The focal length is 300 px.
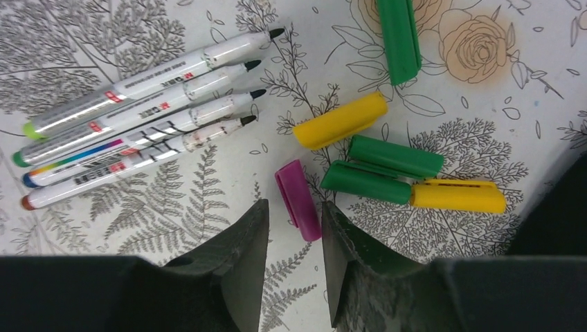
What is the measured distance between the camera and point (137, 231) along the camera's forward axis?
0.169 m

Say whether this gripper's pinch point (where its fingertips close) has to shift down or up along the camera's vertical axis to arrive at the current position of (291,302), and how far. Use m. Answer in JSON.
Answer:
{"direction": "down", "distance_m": 0.061}

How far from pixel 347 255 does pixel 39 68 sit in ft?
0.557

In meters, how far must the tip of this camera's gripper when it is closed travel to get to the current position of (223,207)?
0.040

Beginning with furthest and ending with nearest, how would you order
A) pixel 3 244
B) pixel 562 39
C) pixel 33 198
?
pixel 3 244
pixel 33 198
pixel 562 39

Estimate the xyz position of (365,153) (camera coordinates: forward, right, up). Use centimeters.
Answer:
(13.7, 3.1, 0.8)

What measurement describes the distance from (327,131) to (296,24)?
49 millimetres

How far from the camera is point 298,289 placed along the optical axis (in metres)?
0.173

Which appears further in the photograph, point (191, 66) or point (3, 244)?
point (3, 244)

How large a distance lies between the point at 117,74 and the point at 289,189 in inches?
3.92

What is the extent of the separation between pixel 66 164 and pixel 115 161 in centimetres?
2.6

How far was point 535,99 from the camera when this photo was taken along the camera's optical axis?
13.3cm

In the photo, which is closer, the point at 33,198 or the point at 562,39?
the point at 562,39

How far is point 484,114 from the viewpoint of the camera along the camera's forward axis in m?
0.137

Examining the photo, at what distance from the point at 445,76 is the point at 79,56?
171 millimetres

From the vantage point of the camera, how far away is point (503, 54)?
129 millimetres

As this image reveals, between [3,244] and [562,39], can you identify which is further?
[3,244]

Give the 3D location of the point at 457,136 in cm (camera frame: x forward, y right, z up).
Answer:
(14.0, 7.6, 1.6)

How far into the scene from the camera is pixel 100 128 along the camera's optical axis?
0.144 metres

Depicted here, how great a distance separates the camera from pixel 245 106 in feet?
0.469

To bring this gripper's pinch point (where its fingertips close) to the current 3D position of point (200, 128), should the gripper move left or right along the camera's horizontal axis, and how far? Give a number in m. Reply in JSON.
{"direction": "left", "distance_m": 0.045}

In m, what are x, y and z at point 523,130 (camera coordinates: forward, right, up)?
(0.137, 0.105, 0.018)

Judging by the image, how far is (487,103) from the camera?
0.443 feet

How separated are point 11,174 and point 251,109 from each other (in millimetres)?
141

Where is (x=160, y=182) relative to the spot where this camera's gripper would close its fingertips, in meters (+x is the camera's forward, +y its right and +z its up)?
(0.009, -0.071, 0.011)

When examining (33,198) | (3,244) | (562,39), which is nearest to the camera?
(562,39)

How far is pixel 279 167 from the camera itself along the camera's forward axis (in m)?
0.151
